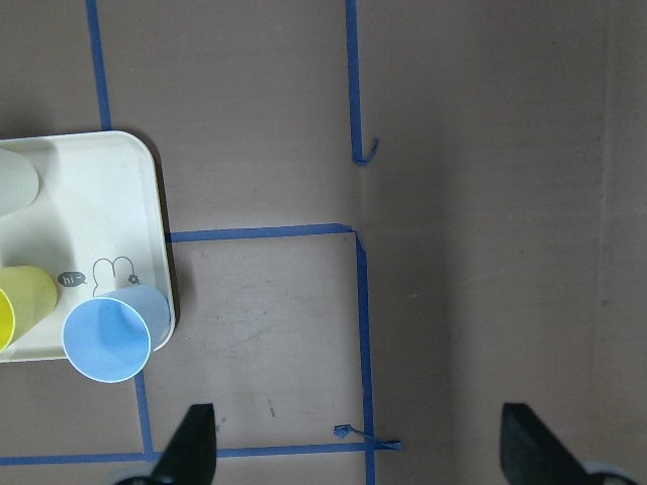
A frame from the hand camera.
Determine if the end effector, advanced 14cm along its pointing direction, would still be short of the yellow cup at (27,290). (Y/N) Y.
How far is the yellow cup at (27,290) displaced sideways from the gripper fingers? Roughly 286mm left for the yellow cup at (27,290).
